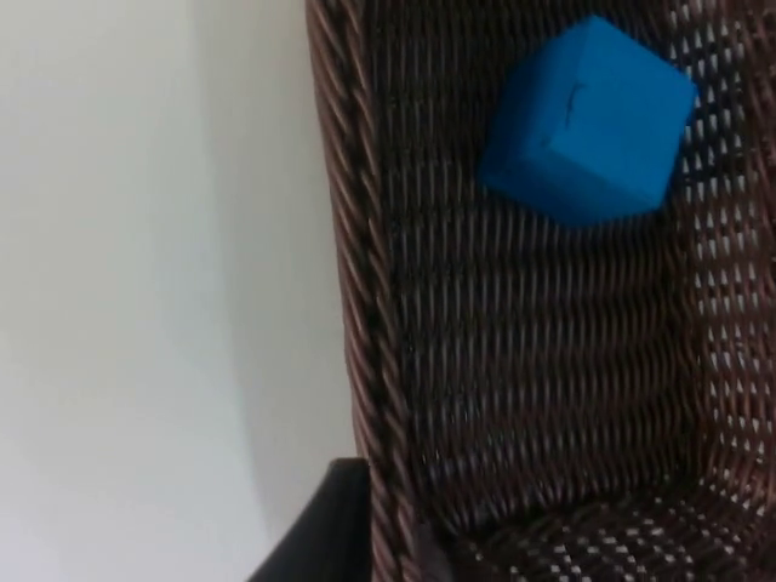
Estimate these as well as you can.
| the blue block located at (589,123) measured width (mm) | 72 |
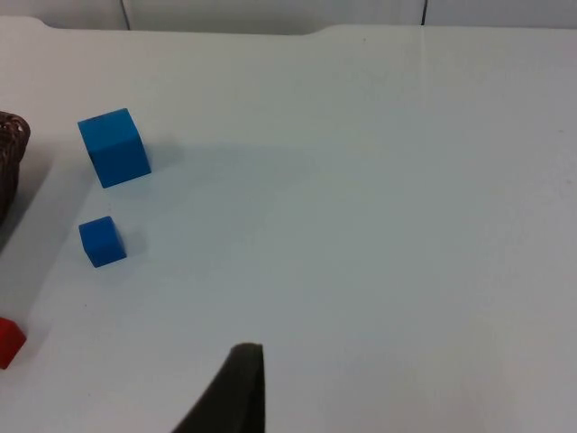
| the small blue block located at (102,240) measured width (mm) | 30 |
